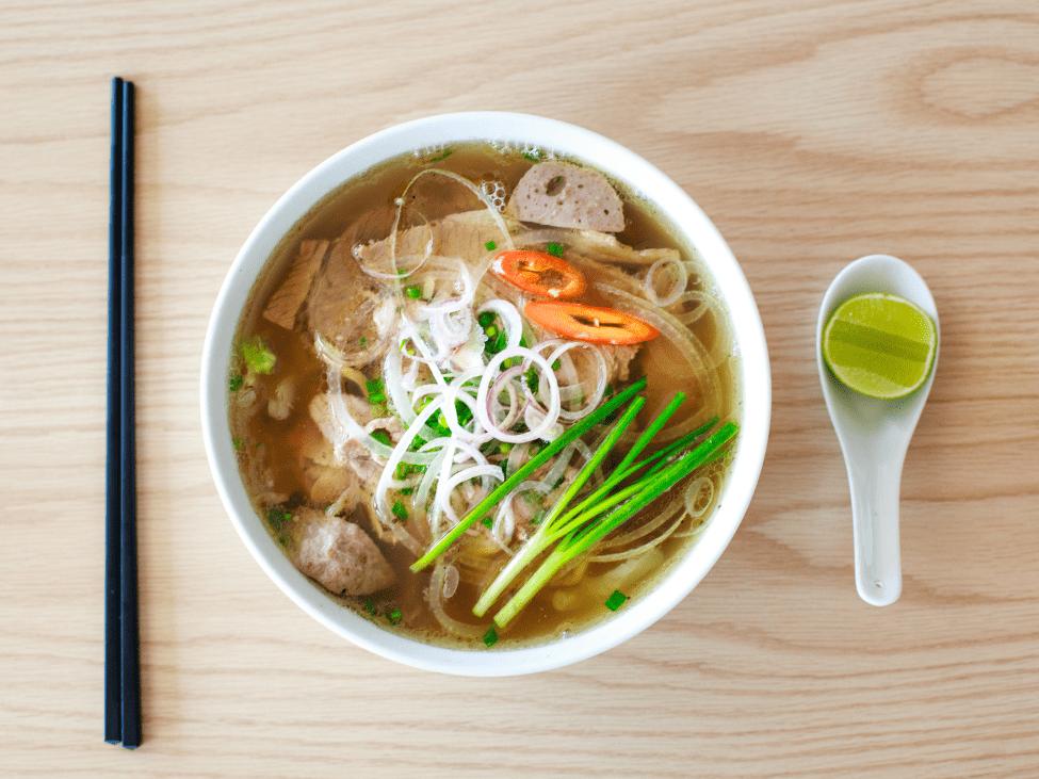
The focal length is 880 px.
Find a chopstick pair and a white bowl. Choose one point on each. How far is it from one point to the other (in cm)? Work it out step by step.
Chopstick pair: pixel (120, 445), depth ~ 33.6 cm
White bowl: pixel (619, 172), depth ~ 30.8 cm
Gap in the image plane ~ 21.0 cm
Depth gap = 33.6 - 30.8 = 2.8 cm
Total distance = sqrt(gap in the image plane**2 + depth gap**2) = sqrt(21.0**2 + 2.8**2) = 21.2 cm
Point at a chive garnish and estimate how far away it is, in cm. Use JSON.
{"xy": [609, 522], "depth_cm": 31.1}
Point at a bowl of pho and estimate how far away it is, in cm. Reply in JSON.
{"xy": [487, 394], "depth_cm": 31.4}
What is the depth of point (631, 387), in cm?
31.7
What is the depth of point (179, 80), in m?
0.347
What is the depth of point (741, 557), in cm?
34.2
